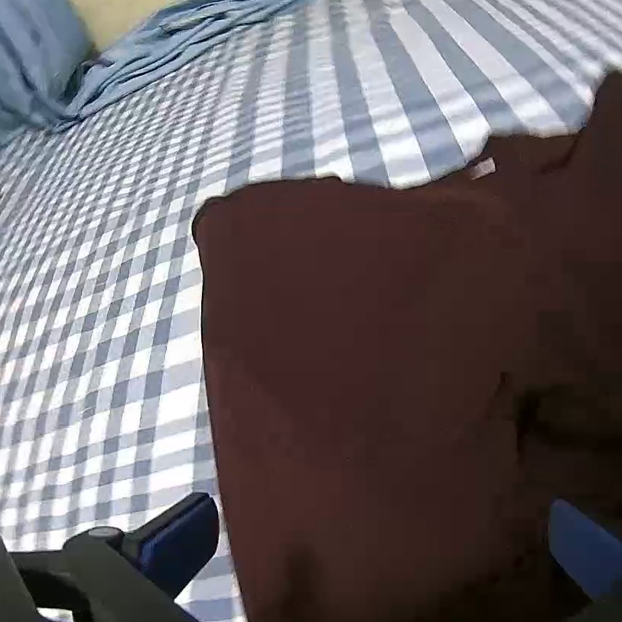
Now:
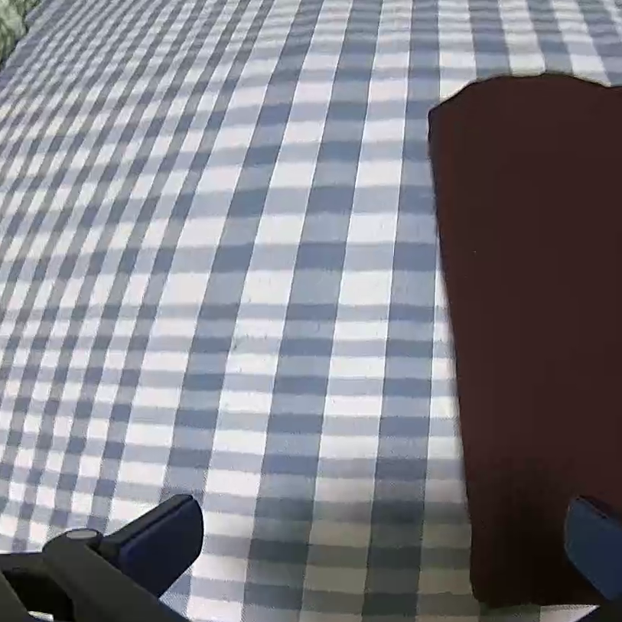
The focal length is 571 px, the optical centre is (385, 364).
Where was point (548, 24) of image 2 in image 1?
[469, 70]
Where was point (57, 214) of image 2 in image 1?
[48, 372]
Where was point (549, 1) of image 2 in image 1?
[465, 51]
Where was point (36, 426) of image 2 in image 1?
hidden
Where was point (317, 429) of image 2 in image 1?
hidden
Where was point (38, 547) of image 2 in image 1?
out of view
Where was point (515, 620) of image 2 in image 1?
out of view
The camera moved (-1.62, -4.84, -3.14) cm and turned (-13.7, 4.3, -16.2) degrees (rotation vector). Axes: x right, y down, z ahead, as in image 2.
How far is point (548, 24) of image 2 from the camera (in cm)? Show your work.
Same point in image 1: (469, 70)
Lens distortion: too large to triangulate
Depth ≈ 49.3 cm
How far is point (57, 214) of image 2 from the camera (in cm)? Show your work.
Same point in image 1: (48, 372)
Lens distortion: too large to triangulate
Depth ≈ 42.5 cm
